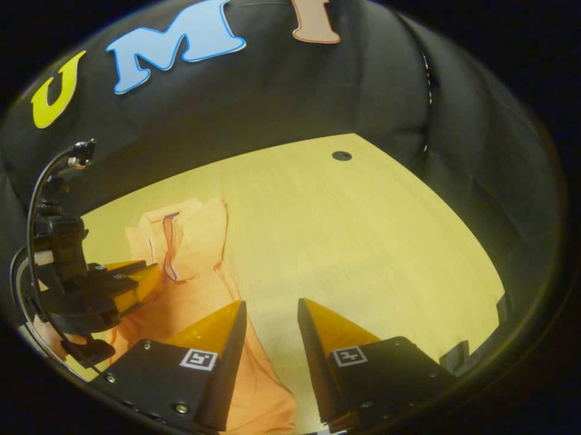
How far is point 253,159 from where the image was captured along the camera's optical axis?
1.798ft

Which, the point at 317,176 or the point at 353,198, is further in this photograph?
the point at 317,176

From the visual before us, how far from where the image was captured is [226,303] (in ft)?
0.768

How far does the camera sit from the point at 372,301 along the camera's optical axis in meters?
0.223

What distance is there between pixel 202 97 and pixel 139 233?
42.2cm

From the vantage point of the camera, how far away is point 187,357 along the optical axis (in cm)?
5.4

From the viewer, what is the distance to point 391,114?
1.611ft

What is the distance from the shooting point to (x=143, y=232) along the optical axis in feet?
1.159

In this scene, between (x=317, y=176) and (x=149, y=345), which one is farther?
(x=317, y=176)

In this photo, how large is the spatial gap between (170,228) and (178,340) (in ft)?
1.048

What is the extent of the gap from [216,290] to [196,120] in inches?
19.02

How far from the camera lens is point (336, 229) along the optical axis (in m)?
0.325

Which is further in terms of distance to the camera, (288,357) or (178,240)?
(178,240)

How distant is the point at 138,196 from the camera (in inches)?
19.39

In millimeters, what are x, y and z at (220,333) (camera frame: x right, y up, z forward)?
(-39, -77, 88)

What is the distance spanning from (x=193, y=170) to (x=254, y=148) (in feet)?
0.698

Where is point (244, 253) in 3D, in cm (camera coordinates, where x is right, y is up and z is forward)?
(-7.5, -6.7, 30.7)

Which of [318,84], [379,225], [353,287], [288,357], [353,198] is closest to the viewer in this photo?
[288,357]

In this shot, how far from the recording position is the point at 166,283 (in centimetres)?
25.7

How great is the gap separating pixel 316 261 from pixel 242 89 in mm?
497

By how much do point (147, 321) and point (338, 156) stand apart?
0.605 m

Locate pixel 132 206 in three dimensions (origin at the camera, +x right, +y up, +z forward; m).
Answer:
(-0.491, 0.042, 0.457)

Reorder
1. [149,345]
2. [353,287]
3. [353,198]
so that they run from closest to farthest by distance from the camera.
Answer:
[149,345] < [353,287] < [353,198]
